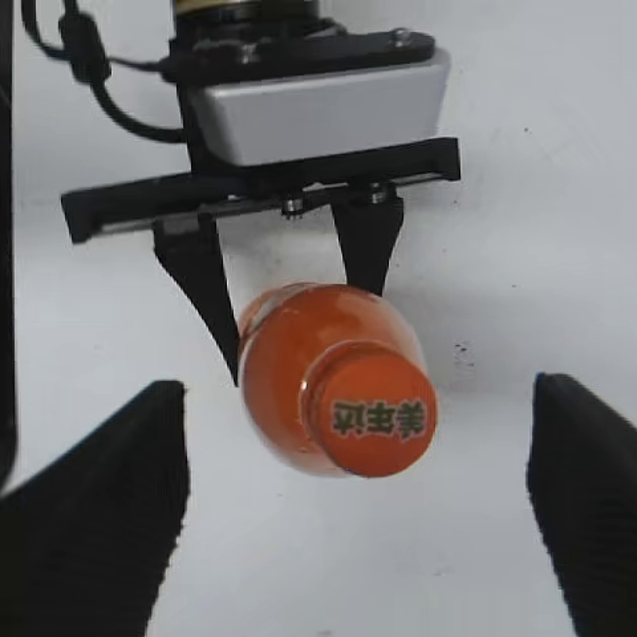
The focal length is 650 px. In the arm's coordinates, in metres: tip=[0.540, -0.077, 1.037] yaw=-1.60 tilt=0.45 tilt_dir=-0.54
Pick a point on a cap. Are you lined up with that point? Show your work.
Cap: pixel (370, 410)
Where the gripper would land: (329, 396)
Error right in the image ≈ 0.010 m
Error up in the image ≈ -0.004 m
Image right, in the arm's axes = (cos(yaw), sin(yaw)) = (cos(-1.60), sin(-1.60)) = (-0.029, -1.000)
Image up, in the arm's axes = (-sin(yaw), cos(yaw)) = (1.000, -0.029)
Move = error right × image right + error up × image up = 0.010 × (-0.029, -1.000) + (-0.004) × (1.000, -0.029) = (-0.004, -0.010) m
Target = tip + move = (0.540, -0.077) + (-0.004, -0.010) = (0.536, -0.087) m
Length of the move = √((-0.004)² + (-0.010)²) = 0.011 m
Lined up (within 0.02 m)? 0.011 < 0.02, so yes
